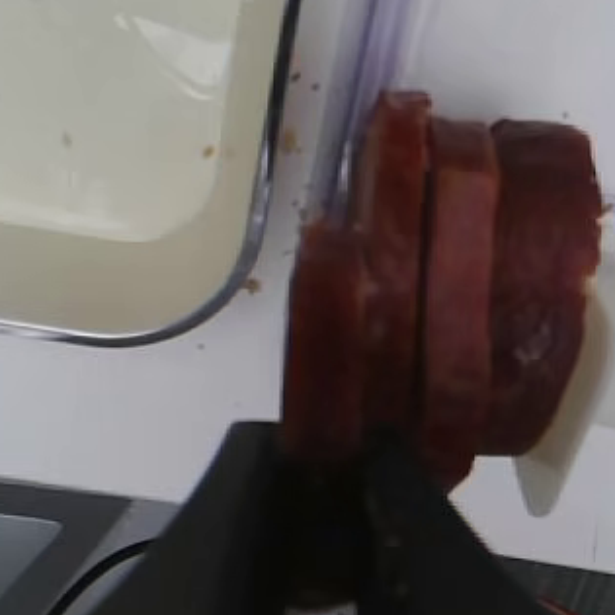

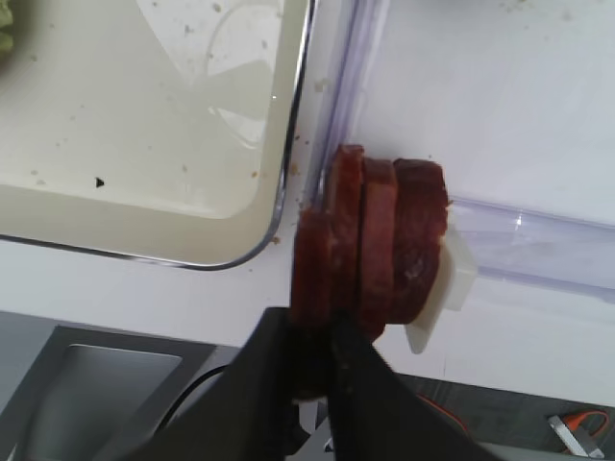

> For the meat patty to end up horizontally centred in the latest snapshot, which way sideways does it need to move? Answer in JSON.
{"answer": "left"}
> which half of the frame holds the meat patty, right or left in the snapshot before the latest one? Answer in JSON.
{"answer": "right"}
